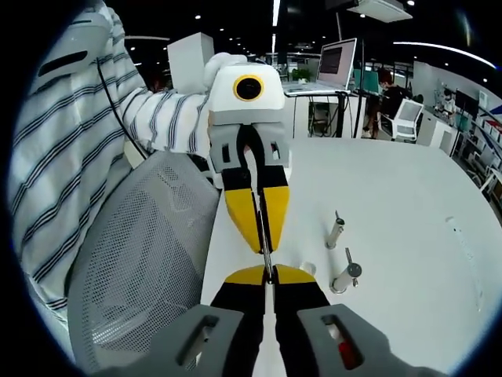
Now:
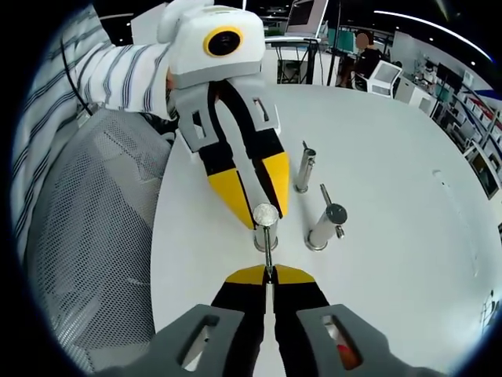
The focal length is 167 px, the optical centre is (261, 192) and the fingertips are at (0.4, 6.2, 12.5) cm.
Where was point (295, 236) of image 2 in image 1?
[322, 280]
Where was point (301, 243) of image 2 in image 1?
[326, 286]
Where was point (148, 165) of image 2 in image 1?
[198, 208]
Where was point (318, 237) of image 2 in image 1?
[340, 283]
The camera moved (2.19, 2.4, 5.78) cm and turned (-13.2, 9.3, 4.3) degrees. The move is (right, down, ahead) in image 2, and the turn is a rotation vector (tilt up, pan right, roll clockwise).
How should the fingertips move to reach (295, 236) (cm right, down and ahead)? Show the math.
Match in image 1: (322, 280)
Lens distortion: too large to triangulate
Depth by eye ≈ 17.8 cm
Right of the camera ≈ 3.8 cm
Down from the camera ≈ 4.9 cm
Offset = (right, down, depth) − fingertips = (3.8, 4.9, 17.8) − (0.4, 6.2, 12.5) = (3.4, -1.3, 5.3) cm
If I closed now, would that point be between the fingertips? no
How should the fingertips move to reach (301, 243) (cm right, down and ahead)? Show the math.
Match in image 1: (326, 286)
Lens distortion: too large to triangulate
Depth by eye ≈ 17.3 cm
Right of the camera ≈ 4.4 cm
Down from the camera ≈ 5.6 cm
Offset = (right, down, depth) − fingertips = (4.4, 5.6, 17.3) − (0.4, 6.2, 12.5) = (4.0, -0.6, 4.8) cm
If I closed now, would that point be between the fingertips? no
